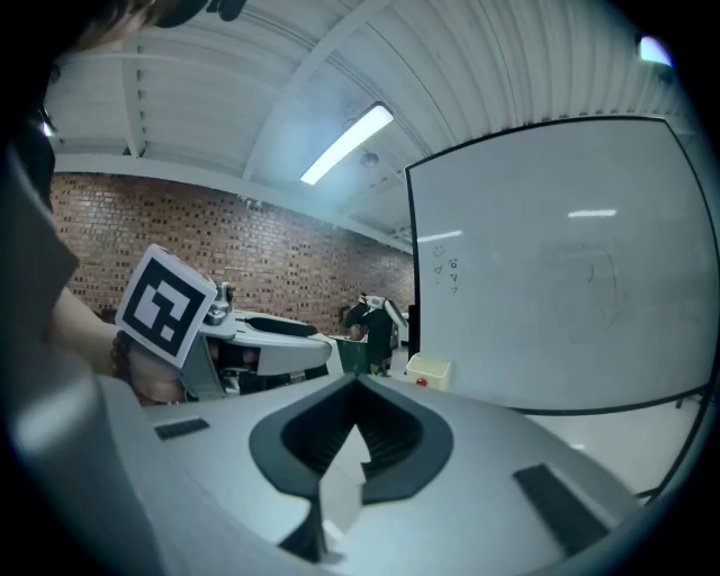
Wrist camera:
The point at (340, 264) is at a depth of 282.4 centimeters.
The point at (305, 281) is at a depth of 234.7 centimeters.
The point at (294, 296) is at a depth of 221.0 centimeters.
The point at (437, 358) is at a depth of 50.3 centimeters.
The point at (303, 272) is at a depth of 233.5 centimeters.
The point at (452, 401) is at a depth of 6.9 centimeters.
